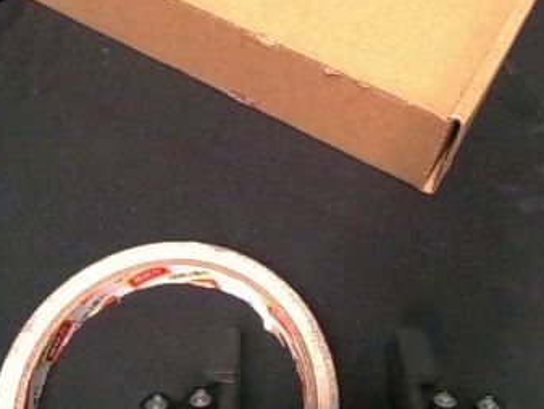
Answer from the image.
Give me the depth of point (107, 395). Measure in cm. Digits only.
Answer: 18.5
Give me the depth of point (375, 278). Measure in cm. Digits only.
Answer: 20.5
Give me the depth of point (483, 272). Measure in cm. Digits only.
Answer: 20.7
Give me the depth of point (204, 102). Measure in cm. Digits only.
Answer: 24.3
Give me the depth of point (486, 194). Measure in cm. Digits only.
Answer: 22.4
